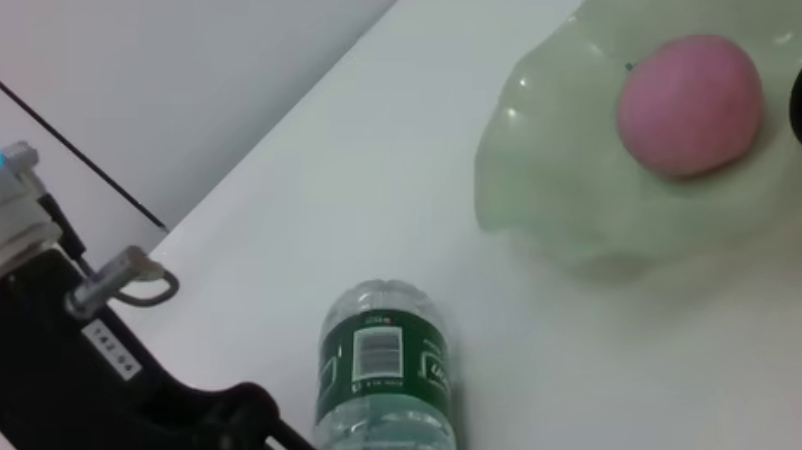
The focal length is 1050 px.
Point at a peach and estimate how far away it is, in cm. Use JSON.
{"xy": [692, 101], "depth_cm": 45.1}
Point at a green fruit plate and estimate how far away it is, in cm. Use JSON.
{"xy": [575, 196], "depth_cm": 51.0}
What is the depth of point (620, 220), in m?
0.495
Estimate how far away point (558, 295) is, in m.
0.493
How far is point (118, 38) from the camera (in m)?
0.849
